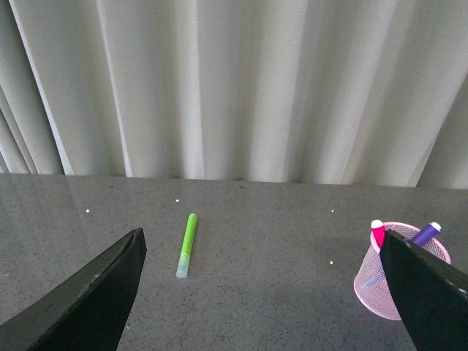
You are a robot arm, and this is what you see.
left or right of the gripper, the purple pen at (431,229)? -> right
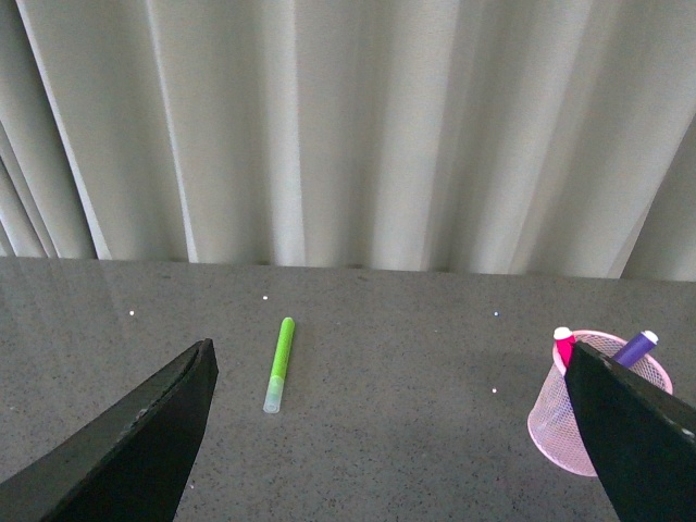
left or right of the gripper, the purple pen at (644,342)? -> right
